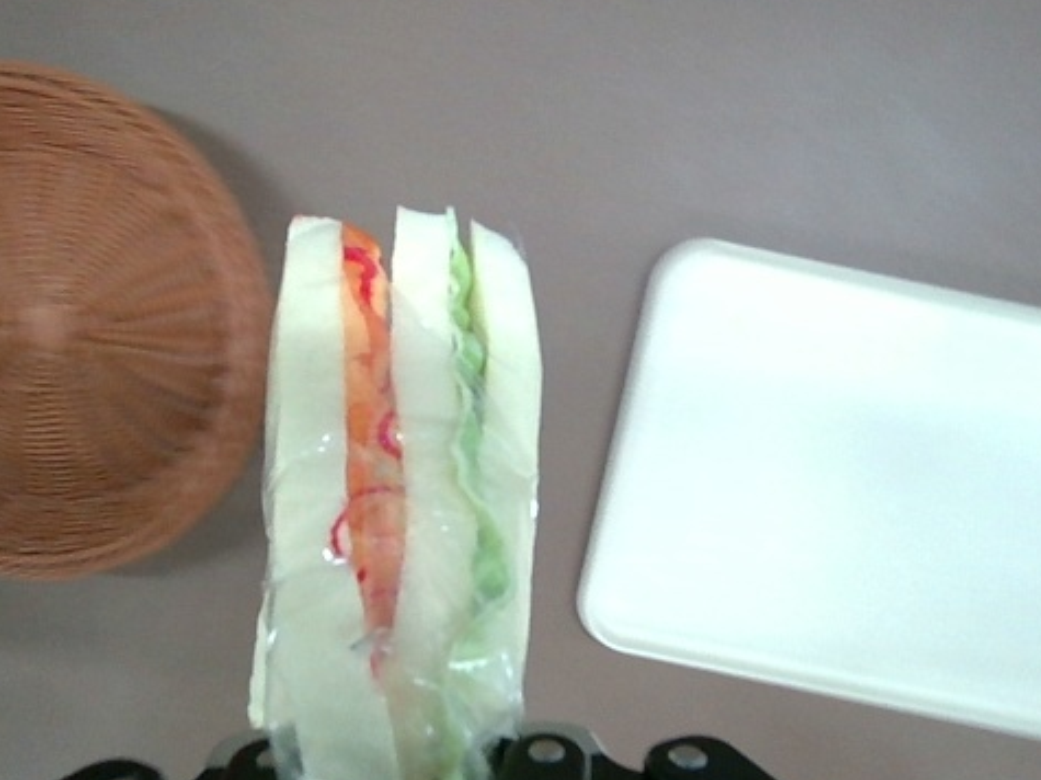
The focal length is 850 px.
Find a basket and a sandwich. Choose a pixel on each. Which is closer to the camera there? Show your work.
Basket: at (25, 310), depth ≈ 52.2 cm
Sandwich: at (391, 520), depth ≈ 12.3 cm
Compare the depths: 12.3 < 52.2
Closer: sandwich
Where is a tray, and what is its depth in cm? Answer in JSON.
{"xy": [906, 487], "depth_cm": 53.1}
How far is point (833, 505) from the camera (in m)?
0.53
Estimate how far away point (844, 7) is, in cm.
48.7
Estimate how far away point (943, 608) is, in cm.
54.3
